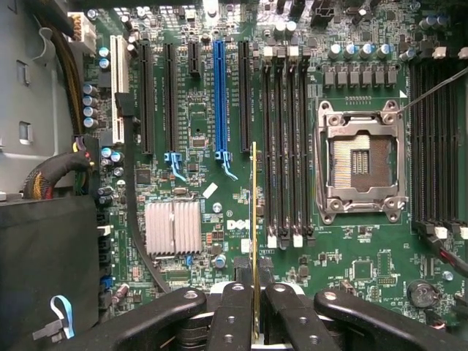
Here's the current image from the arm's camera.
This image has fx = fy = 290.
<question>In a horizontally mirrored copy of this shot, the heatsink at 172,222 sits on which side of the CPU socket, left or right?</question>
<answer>right</answer>
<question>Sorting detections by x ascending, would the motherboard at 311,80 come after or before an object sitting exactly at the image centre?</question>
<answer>after</answer>
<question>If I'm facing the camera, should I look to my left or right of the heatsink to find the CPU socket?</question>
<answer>left</answer>
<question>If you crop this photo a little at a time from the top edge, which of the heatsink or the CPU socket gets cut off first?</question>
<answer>the CPU socket</answer>
